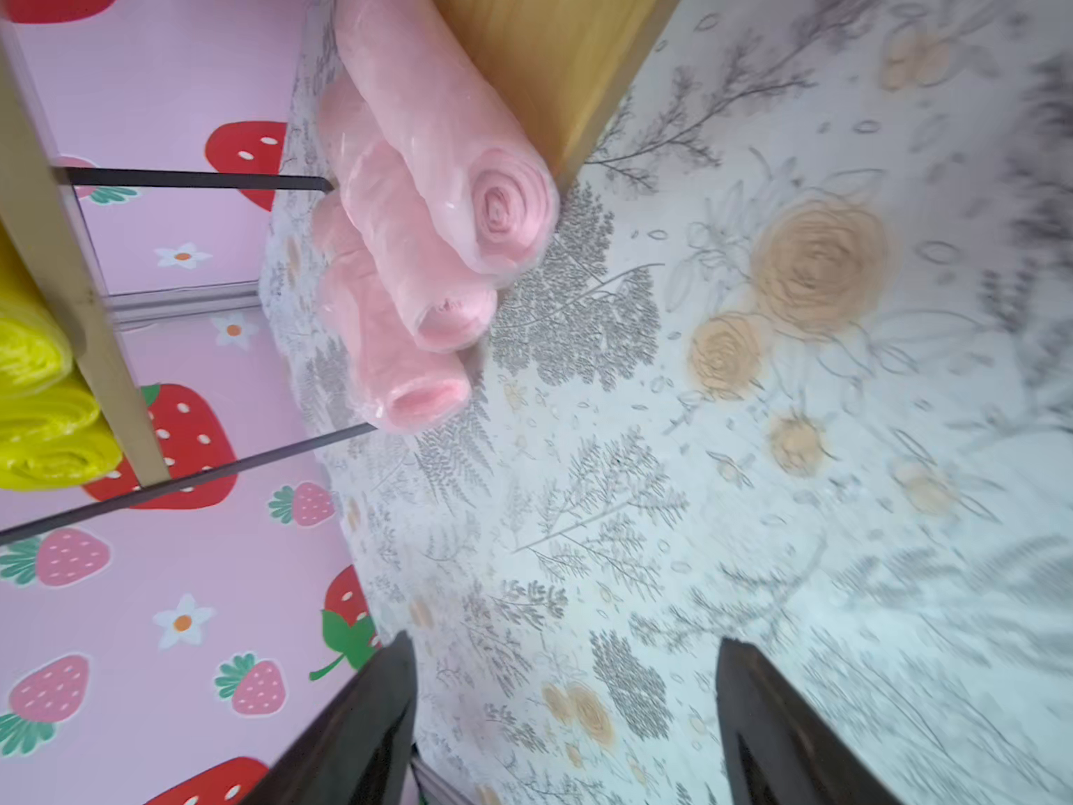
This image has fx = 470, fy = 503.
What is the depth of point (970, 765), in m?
0.152
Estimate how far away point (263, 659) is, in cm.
66.9
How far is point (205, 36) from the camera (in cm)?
38.4
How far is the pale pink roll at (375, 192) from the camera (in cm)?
24.3
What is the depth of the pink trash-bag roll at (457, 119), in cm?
18.7
